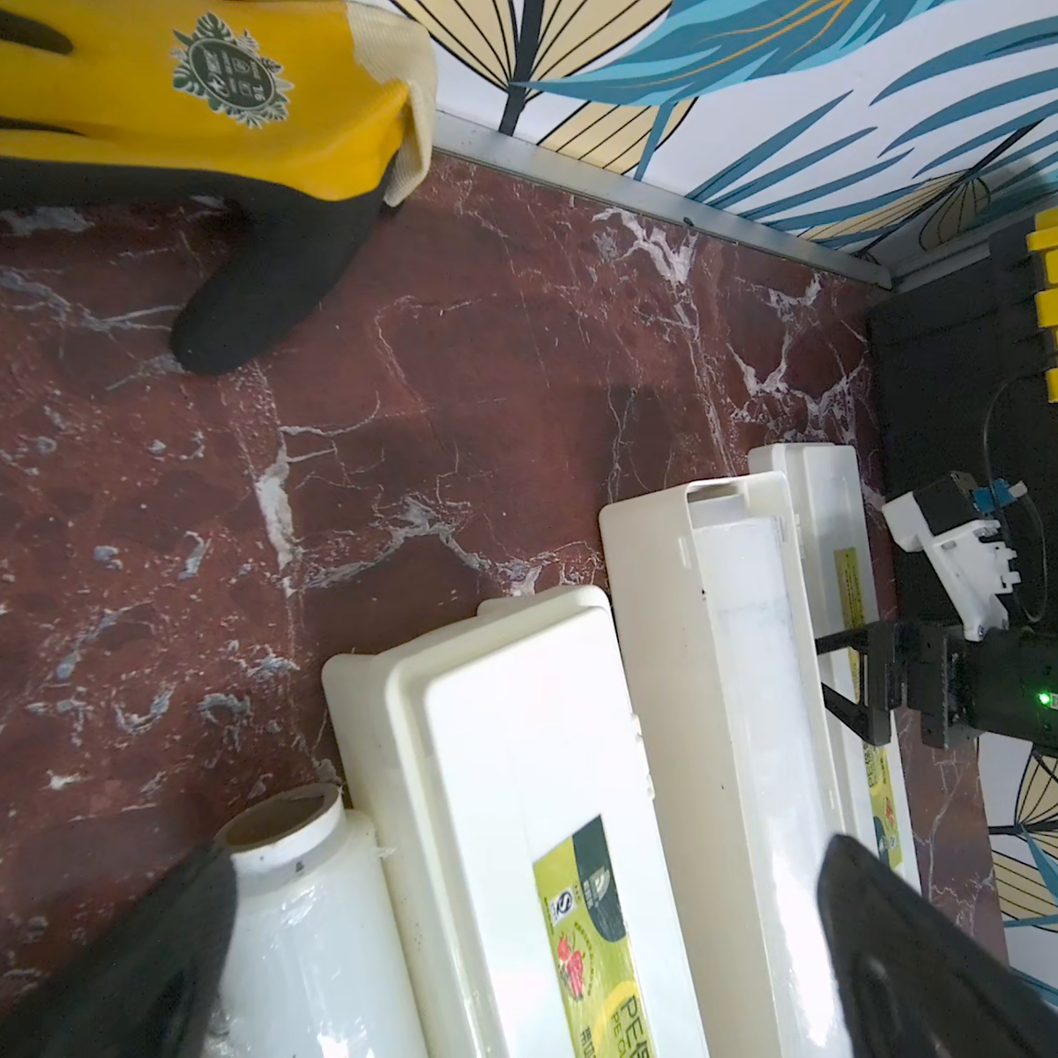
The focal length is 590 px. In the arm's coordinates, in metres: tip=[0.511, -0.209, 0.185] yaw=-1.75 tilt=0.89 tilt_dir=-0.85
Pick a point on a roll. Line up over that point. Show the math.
Roll: pixel (317, 994)
Where the gripper would land: (263, 741)
Error right in the picture: about 0.006 m
Error up in the picture: about -0.061 m
Picture right, in the arm's axes = (cos(yaw), sin(yaw)) = (cos(-1.75), sin(-1.75)) = (-0.178, -0.984)
Picture up, in the arm's axes = (-sin(yaw), cos(yaw)) = (0.984, -0.178)
Move = error right * picture right + error up * picture up = 0.006 * (-0.178, -0.984) + (-0.061) * (0.984, -0.178) = (-0.061, 0.005) m
Target = tip + move = (0.511, -0.209) + (-0.061, 0.005) = (0.450, -0.204) m
Distance to move = sqrt((-0.061)^2 + 0.005^2) = 0.061 m
Lined up to begin with (within 0.02 m)? 0.061 >= 0.02, so no
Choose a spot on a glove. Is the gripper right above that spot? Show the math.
Glove: pixel (11, 104)
Where the gripper would land: (263, 741)
Error right in the picture: about -0.092 m
Error up in the picture: about 0.183 m
Picture right, in the arm's axes = (cos(yaw), sin(yaw)) = (cos(-1.75), sin(-1.75)) = (-0.178, -0.984)
Picture up, in the arm's axes = (-sin(yaw), cos(yaw)) = (0.984, -0.178)
Move = error right * picture right + error up * picture up = -0.092 * (-0.178, -0.984) + 0.183 * (0.984, -0.178) = (0.196, 0.058) m
Target = tip + move = (0.511, -0.209) + (0.196, 0.058) = (0.707, -0.151) m
Distance to move = sqrt(0.196^2 + 0.058^2) = 0.204 m
Lined up (within 0.02 m)? 0.204 >= 0.02, so no
